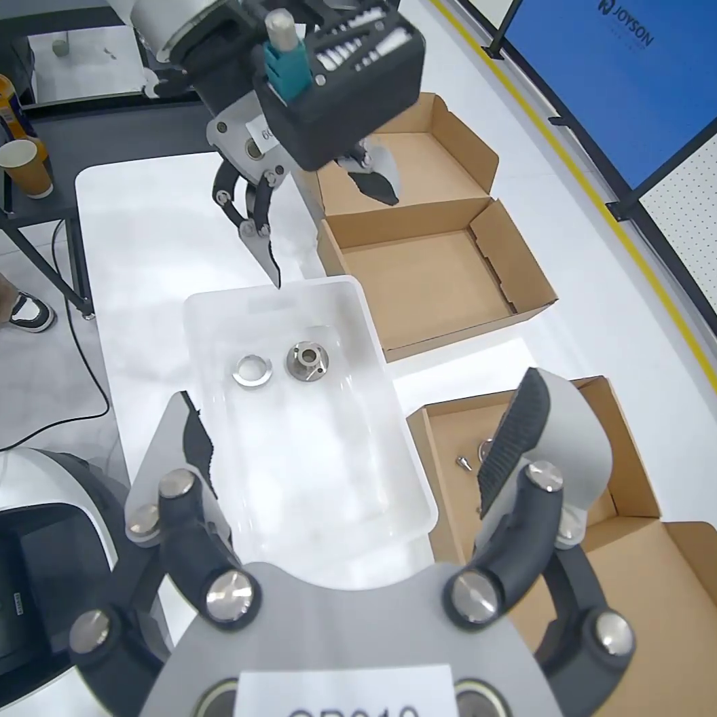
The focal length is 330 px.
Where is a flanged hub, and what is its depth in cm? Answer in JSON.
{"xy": [307, 359], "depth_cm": 43.1}
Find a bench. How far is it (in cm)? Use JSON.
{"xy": [140, 224], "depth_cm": 44.3}
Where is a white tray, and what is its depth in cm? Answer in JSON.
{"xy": [309, 449], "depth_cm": 40.0}
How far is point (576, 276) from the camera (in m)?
1.54
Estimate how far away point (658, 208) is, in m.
1.61
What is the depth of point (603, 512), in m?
0.47
